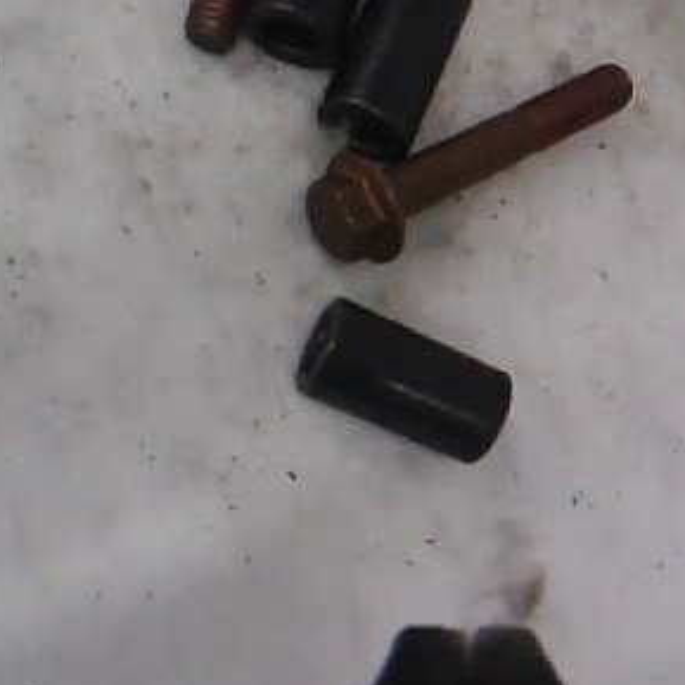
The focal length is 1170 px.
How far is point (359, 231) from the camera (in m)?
0.197
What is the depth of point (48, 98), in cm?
19.4
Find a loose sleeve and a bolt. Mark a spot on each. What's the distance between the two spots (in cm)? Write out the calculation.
Loose sleeve: at (404, 380), depth ≈ 19.4 cm
Bolt: at (468, 162), depth ≈ 21.2 cm
Gap across the image ≈ 4.1 cm
Depth gap = 21.2 − 19.4 = 1.8 cm
Distance = √(gap across the image² + depth gap²) = √(4.1² + 1.8²) = 4.5 cm
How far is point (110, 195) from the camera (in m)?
0.195
